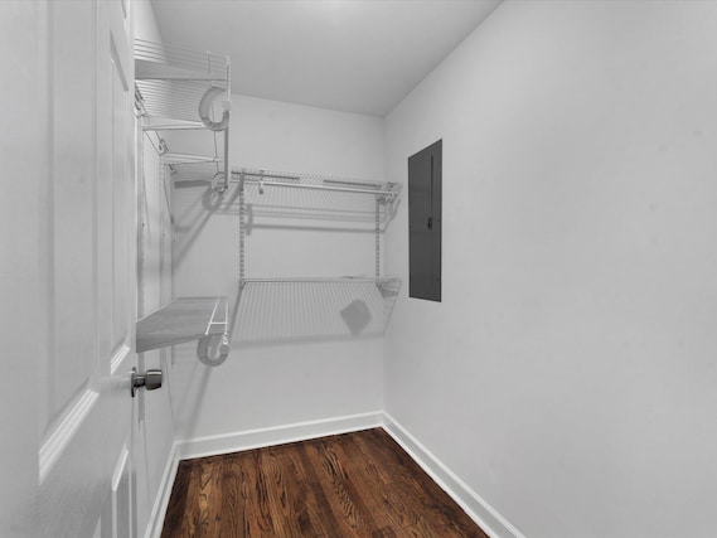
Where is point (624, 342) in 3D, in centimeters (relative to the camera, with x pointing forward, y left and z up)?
(104, -80, -22)

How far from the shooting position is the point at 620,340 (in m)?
1.05

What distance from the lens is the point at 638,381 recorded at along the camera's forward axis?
1.01 m

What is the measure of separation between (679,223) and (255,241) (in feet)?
6.80

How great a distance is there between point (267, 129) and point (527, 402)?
2168 mm

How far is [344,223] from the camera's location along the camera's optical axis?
8.25ft

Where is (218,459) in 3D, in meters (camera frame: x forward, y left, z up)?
(2.14, 0.85, -1.16)

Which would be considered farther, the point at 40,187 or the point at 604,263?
the point at 604,263

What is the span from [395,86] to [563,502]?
2.26 m

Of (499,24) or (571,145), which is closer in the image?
(571,145)

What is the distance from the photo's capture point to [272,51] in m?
1.84

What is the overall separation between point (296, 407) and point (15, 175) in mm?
2337

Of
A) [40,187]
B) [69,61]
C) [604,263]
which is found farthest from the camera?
[604,263]

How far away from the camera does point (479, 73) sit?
5.41 feet

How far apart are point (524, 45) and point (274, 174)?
144 centimetres

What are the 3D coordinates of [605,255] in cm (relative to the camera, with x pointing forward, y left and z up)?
(110, -78, 4)

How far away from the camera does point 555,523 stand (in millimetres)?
1259

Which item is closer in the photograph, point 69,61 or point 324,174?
point 69,61

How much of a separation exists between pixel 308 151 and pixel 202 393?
68.1 inches

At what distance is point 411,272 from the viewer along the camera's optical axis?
88.8 inches

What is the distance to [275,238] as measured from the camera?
2355 mm

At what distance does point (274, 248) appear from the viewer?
7.73 ft

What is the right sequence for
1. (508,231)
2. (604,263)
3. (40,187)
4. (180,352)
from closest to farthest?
(40,187) < (604,263) < (508,231) < (180,352)
